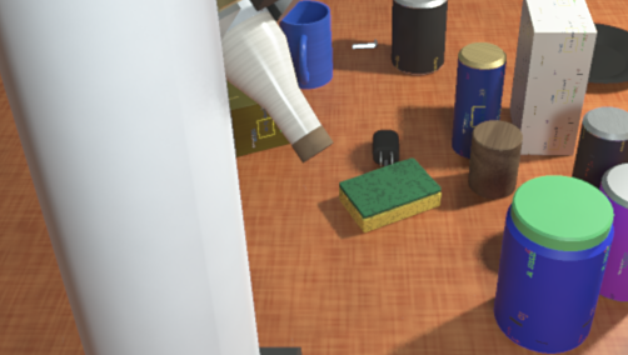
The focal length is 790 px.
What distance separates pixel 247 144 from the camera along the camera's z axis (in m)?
0.945

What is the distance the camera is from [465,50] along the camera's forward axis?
863 mm

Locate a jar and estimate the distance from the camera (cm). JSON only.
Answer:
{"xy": [552, 263], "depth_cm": 63.8}

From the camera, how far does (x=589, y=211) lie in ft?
2.116

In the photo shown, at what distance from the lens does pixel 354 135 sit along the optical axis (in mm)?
975

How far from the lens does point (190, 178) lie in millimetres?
304

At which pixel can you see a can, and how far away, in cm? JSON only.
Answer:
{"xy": [477, 91], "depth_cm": 86.1}

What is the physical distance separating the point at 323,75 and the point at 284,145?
5.54 inches

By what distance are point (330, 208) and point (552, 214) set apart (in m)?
0.290

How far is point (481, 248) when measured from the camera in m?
0.818

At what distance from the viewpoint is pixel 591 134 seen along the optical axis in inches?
29.42

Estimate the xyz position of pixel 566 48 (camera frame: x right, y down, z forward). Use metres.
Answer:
(0.269, -0.138, 0.834)

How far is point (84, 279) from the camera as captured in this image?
0.327m

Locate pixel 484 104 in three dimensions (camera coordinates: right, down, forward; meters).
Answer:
(0.189, -0.081, 0.871)
